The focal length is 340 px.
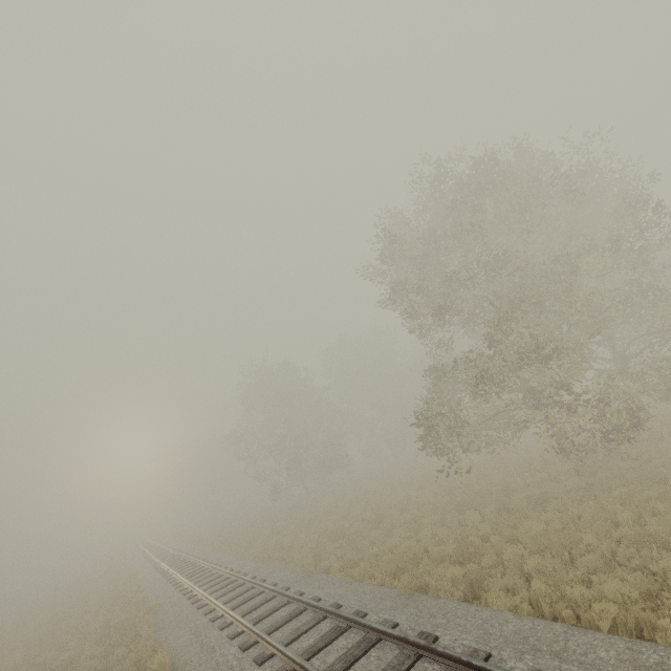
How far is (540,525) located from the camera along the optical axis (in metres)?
10.2

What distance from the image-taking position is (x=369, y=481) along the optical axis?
33.8m

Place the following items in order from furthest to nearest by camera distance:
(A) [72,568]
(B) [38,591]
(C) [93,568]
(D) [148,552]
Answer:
(A) [72,568], (C) [93,568], (B) [38,591], (D) [148,552]

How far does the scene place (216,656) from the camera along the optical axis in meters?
9.36

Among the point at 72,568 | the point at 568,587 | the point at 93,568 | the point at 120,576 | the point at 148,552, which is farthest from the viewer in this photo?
the point at 72,568

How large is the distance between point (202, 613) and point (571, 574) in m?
12.7

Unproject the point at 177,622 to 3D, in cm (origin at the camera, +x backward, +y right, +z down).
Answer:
(-1338, -629, 1144)

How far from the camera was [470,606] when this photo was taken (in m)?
7.77

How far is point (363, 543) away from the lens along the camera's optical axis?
1456 cm

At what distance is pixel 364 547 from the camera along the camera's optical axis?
14539 mm

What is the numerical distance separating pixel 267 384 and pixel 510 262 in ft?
107

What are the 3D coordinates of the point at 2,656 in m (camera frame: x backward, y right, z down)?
(-17.53, -17.39, 16.79)

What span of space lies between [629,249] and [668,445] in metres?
8.36

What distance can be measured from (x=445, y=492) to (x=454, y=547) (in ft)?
29.7

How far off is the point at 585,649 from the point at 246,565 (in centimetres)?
1730

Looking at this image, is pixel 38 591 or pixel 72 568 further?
pixel 72 568

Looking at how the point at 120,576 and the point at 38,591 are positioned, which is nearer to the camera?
the point at 120,576

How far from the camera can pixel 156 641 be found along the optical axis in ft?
41.8

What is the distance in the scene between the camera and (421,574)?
34.9ft

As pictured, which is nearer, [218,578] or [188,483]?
[218,578]
